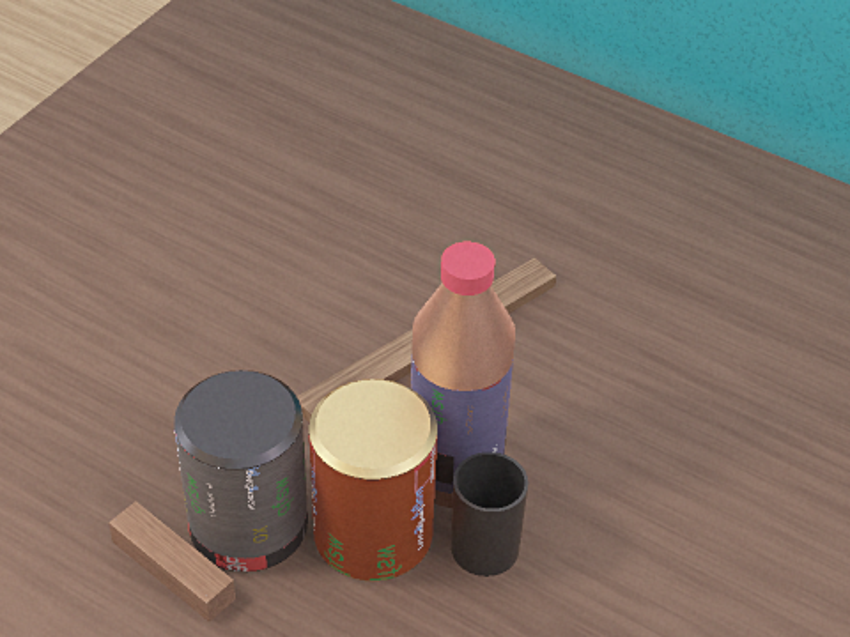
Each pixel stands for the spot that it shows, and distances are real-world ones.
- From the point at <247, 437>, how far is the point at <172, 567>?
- Approx. 10.5 cm.
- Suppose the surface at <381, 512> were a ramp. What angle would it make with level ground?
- Approx. 90°.
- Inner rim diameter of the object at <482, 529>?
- Approx. 4.0 cm.
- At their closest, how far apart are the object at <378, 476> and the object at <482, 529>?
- Approx. 1.1 cm.
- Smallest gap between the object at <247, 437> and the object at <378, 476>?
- Approx. 0.4 cm.
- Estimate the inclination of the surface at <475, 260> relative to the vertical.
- Approx. 90°.
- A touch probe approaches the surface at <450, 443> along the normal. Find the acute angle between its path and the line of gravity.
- Approx. 90°.
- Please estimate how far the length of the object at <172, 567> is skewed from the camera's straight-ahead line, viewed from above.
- Approx. 50°.
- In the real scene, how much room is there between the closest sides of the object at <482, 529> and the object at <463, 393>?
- Approx. 1.0 cm.
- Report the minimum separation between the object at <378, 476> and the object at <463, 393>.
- Approx. 0.6 cm.
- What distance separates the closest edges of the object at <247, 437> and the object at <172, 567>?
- Approx. 0.6 cm.
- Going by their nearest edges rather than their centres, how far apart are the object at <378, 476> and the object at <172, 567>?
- Approx. 5.8 cm.
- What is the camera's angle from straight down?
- Approx. 43°.
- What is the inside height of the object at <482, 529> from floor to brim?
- Approx. 6.4 cm.
